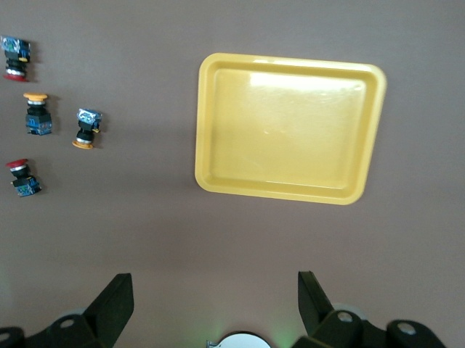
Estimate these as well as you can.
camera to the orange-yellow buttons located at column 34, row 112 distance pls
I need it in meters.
about 0.550 m
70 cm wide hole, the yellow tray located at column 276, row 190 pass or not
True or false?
true
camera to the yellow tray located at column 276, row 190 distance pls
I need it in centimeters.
about 56.7 cm
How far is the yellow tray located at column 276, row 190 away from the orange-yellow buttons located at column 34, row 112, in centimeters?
about 50.4 cm
